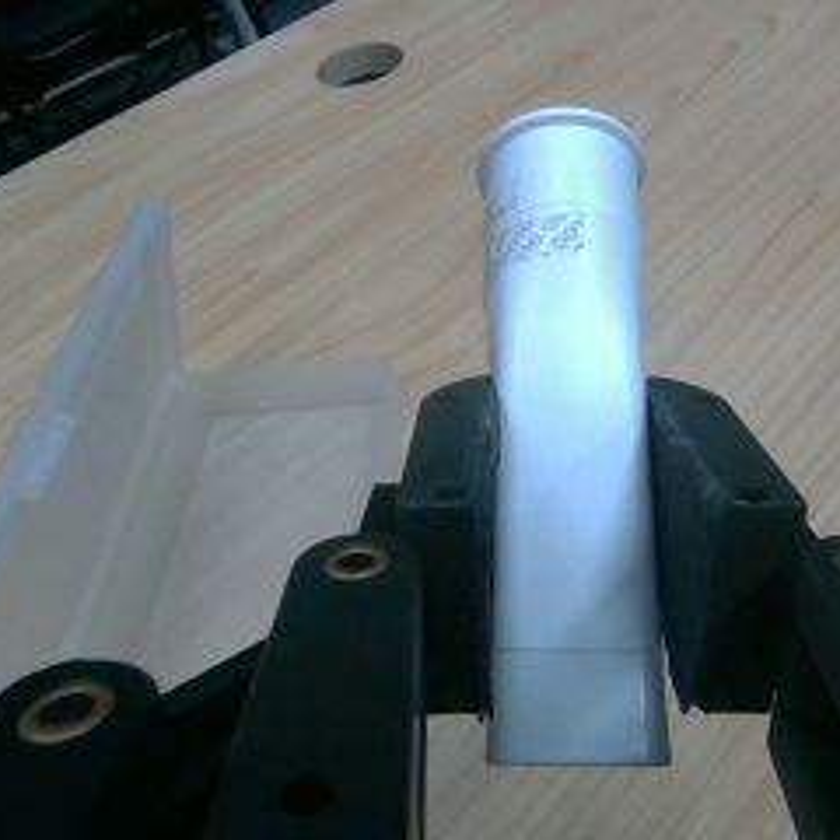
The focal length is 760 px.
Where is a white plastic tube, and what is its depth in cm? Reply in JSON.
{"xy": [575, 649], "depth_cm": 8.5}
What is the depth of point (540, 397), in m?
0.10
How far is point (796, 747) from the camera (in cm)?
7.3
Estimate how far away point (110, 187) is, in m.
0.38
